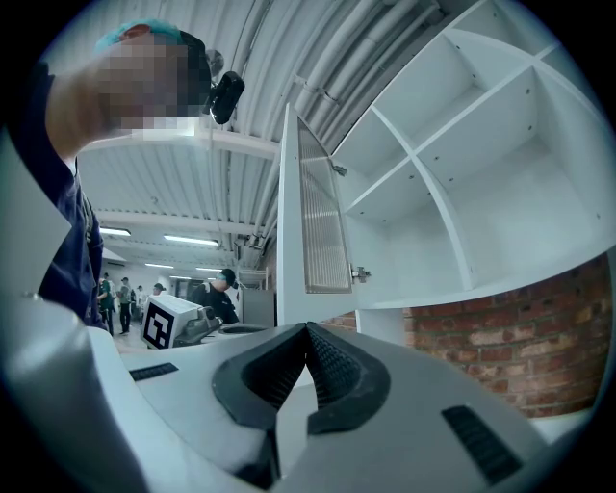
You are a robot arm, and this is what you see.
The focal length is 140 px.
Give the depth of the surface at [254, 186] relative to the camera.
about 2.00 metres
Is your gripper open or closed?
The gripper is closed, with its black fingertips touching.
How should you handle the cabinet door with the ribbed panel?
Hold it by its frame and swing it gently on its hinges, without pressing on the ribbed panel.
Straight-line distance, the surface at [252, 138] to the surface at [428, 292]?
about 1.87 metres
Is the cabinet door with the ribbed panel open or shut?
It's open.
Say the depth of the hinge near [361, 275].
about 0.41 metres
